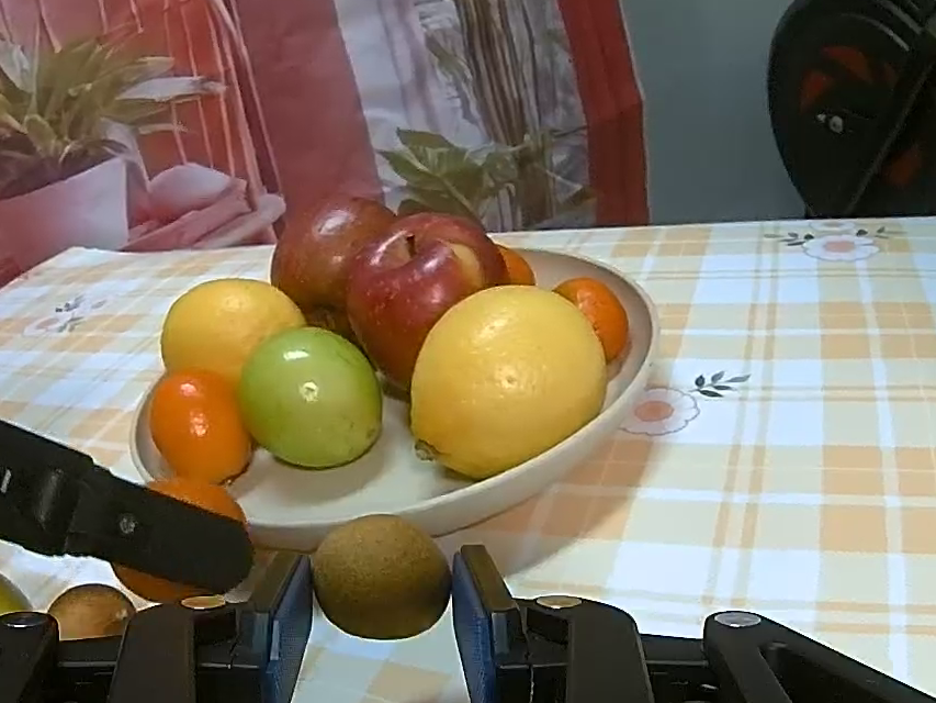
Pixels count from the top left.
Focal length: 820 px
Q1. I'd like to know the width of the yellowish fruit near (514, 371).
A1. Side to side, the width of the yellowish fruit near (514, 371) is about 6.0 cm.

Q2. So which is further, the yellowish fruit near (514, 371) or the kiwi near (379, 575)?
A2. Comparing how far the yellowish fruit near (514, 371) and the kiwi near (379, 575) are from the camera, the farther is the yellowish fruit.

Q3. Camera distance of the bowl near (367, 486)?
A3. The distance between the lens and the bowl near (367, 486) is 26.8 cm.

